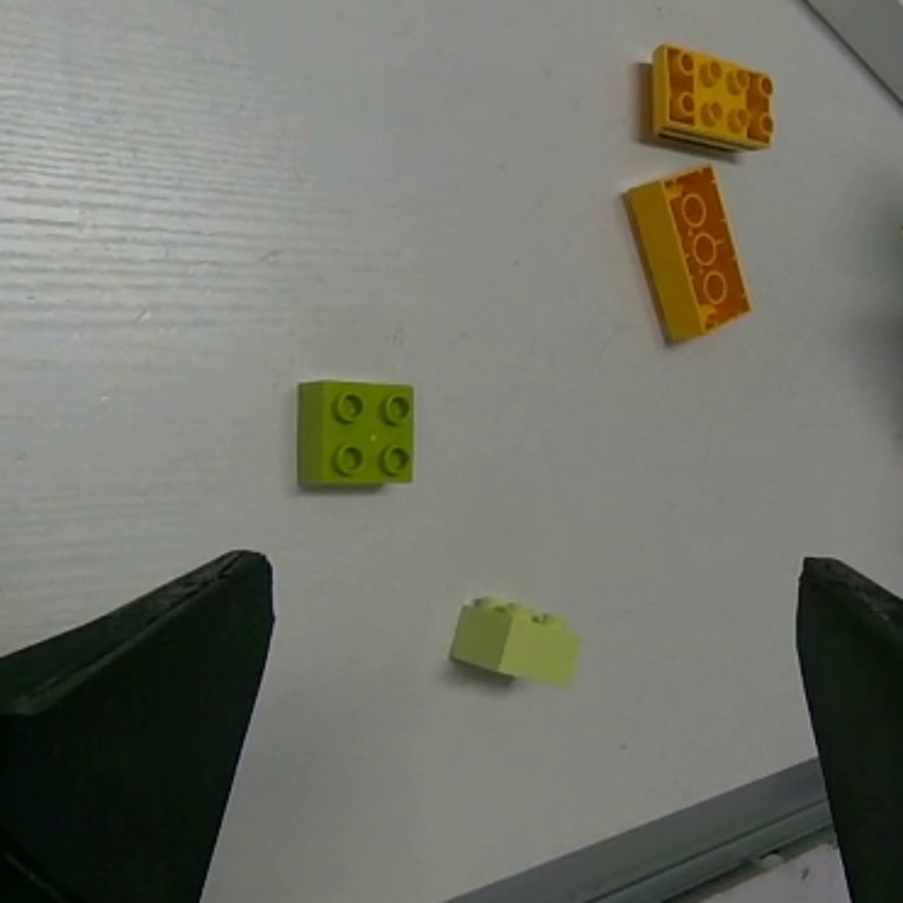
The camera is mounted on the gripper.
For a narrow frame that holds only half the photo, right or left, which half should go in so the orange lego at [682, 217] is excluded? Left.
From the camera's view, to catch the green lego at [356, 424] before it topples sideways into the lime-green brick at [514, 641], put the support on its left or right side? Right.
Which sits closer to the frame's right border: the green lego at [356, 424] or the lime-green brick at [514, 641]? The lime-green brick.
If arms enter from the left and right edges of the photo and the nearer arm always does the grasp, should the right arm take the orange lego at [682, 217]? Yes.
